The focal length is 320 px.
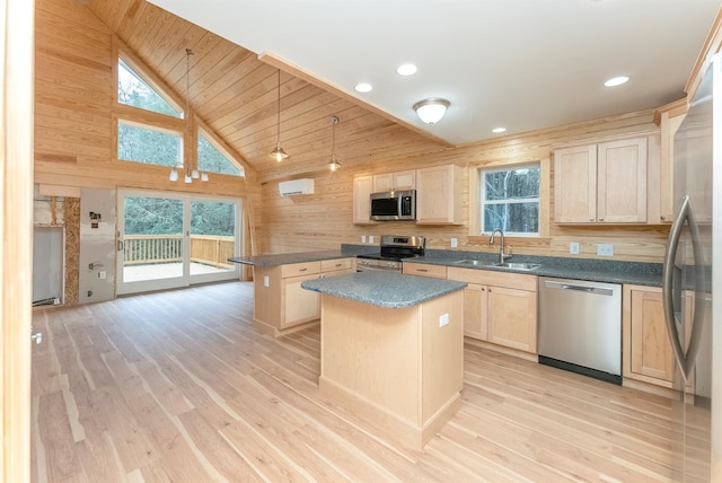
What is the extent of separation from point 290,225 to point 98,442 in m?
5.24

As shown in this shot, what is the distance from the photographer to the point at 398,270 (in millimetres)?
4242

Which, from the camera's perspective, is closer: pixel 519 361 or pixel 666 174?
pixel 666 174

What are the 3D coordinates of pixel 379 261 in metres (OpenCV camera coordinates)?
(0.26, 0.28, 4.44)

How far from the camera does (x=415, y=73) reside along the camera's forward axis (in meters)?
2.40

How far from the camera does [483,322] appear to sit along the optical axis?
3.43 m

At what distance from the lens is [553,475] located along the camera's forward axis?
5.61 feet

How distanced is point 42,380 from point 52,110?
4.43m

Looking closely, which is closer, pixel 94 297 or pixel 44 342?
pixel 44 342

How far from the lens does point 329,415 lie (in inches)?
87.6

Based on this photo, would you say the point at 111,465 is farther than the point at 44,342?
No

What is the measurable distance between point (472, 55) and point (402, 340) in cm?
196

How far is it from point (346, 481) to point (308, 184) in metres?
5.24

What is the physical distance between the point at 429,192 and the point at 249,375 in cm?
302

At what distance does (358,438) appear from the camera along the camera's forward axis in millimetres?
2002

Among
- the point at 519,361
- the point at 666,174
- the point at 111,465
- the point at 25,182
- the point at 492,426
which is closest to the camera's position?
the point at 25,182

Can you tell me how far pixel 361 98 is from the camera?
2.83 m

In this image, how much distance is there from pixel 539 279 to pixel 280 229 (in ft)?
18.1

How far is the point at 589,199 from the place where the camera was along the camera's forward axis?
3062 millimetres

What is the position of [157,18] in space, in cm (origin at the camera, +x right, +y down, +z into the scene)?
(-300, -328, 466)

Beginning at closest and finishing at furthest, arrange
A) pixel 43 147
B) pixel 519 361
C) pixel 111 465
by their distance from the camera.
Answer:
pixel 111 465, pixel 519 361, pixel 43 147

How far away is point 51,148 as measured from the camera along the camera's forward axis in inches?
193

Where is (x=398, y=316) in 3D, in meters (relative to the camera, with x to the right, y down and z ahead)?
(0.24, 0.48, 2.04)
